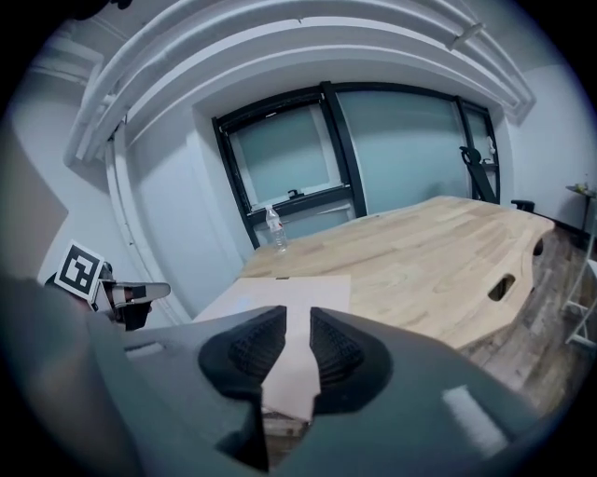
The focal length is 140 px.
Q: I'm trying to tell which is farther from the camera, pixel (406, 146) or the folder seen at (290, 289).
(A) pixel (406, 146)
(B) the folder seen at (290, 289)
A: (A) pixel (406, 146)
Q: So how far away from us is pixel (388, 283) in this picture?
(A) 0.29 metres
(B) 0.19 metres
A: (A) 0.29 metres
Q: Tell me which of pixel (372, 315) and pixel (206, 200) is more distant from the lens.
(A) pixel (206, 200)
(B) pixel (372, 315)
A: (A) pixel (206, 200)
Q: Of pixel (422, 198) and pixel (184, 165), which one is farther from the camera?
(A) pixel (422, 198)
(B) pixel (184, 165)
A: (A) pixel (422, 198)
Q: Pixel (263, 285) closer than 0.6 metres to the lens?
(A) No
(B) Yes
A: (B) Yes
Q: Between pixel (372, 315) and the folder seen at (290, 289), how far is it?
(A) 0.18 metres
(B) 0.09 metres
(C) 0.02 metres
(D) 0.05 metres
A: (A) 0.18 metres
